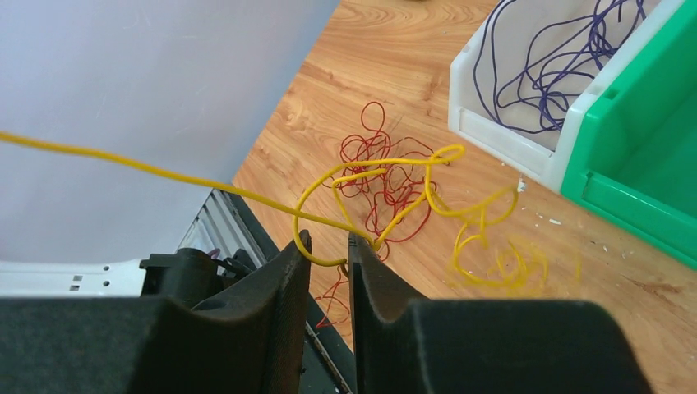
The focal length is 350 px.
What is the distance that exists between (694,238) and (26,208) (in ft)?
2.620

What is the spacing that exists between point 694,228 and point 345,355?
0.300 meters

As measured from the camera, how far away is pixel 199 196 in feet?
2.343

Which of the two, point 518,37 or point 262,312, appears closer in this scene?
point 262,312

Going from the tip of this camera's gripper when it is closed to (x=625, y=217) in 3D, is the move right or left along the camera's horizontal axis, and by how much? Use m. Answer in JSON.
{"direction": "right", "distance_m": 0.181}

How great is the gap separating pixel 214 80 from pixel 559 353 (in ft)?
2.254

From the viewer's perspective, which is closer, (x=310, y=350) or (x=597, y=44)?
(x=597, y=44)

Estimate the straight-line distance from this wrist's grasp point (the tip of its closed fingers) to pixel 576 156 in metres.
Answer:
0.181

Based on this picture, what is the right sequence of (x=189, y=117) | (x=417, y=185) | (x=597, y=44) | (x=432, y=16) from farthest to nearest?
(x=189, y=117) → (x=432, y=16) → (x=417, y=185) → (x=597, y=44)

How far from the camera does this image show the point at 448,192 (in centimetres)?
35.1

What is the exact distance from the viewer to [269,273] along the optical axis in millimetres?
97

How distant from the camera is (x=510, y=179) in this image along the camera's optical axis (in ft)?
1.028

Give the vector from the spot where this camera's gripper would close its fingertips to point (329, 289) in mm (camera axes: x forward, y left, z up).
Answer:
(264, 13, -91)

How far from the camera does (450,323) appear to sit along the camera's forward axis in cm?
3.3

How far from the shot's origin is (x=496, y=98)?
0.326m

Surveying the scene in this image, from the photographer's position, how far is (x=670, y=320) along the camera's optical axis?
0.214 metres

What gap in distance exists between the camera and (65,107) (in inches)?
21.10

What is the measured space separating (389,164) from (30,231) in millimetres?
609

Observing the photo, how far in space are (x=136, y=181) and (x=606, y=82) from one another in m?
0.688

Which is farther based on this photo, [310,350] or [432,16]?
[432,16]

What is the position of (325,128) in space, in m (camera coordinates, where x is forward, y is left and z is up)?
(0.531, 0.029, 0.100)

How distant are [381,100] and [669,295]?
34.8cm

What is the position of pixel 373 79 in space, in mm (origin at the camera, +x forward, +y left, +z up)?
(494, -40, 162)

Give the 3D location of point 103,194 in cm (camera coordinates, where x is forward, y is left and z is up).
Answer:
(61.8, 42.7, 0.0)

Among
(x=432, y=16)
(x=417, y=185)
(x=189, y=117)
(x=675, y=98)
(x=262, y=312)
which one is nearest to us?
(x=262, y=312)

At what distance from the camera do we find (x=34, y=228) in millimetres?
585

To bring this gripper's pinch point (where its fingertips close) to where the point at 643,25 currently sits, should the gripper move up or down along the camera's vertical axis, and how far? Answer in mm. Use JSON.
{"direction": "up", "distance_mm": 120}
